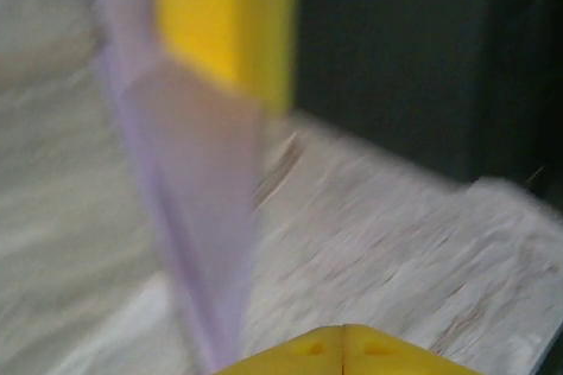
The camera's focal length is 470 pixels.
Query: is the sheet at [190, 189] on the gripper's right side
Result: nope
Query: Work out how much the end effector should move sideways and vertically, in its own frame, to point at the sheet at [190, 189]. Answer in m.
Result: 0.036 to the left; 0.021 up
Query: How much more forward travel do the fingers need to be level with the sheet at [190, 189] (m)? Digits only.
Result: 0.030
